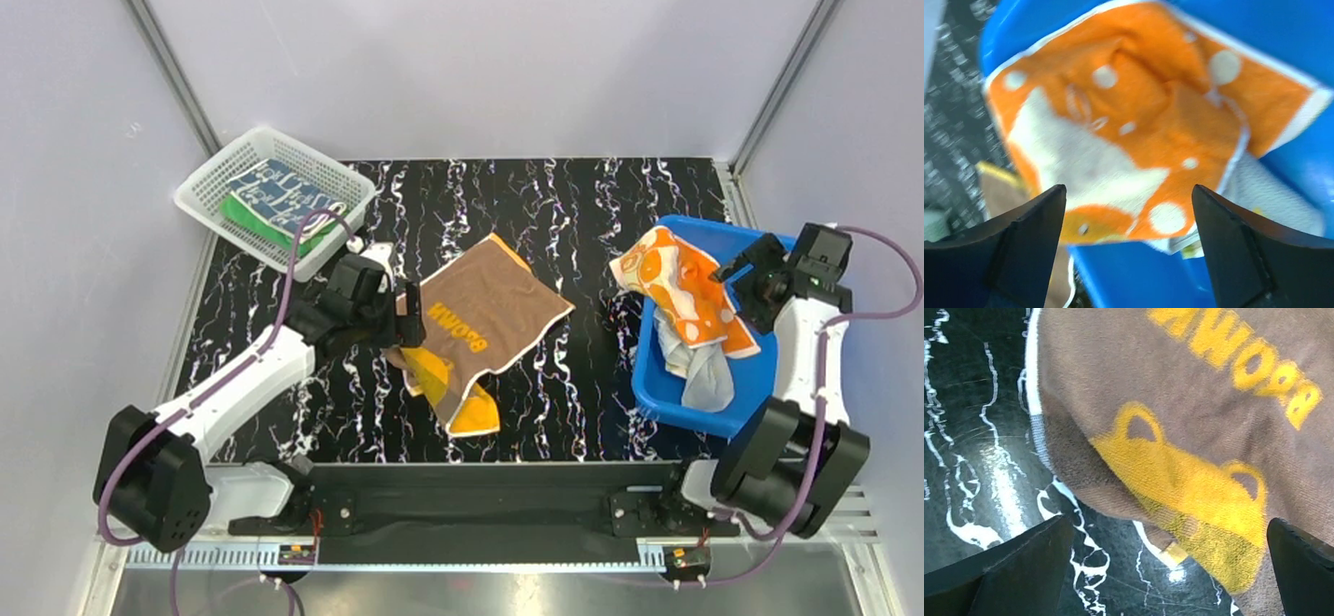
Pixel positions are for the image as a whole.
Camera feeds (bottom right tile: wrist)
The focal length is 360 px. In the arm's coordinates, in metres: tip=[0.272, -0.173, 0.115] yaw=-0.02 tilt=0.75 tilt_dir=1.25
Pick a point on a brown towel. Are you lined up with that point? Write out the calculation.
Brown towel: pixel (1182, 414)
Spot straight below the gripper: (1141, 498)
Gap right in the image ≈ 0.034 m
Gap up in the image ≈ 0.049 m
Image right, in the arm's axes = (cos(yaw), sin(yaw)) = (cos(-0.02), sin(-0.02)) = (1.000, -0.020)
Image up, in the arm's axes = (-sin(yaw), cos(yaw)) = (0.020, 1.000)
Move = gap right × image right + gap up × image up = 0.034 × (1.000, -0.020) + 0.049 × (0.020, 1.000) = (0.035, 0.048) m
Target = tip + move = (0.272, -0.173) + (0.035, 0.048) = (0.307, -0.125) m
Length of the move = √(0.035² + 0.048²) = 0.059 m
Lined up (within 0.02 m)? 0.059 ≥ 0.02, so no
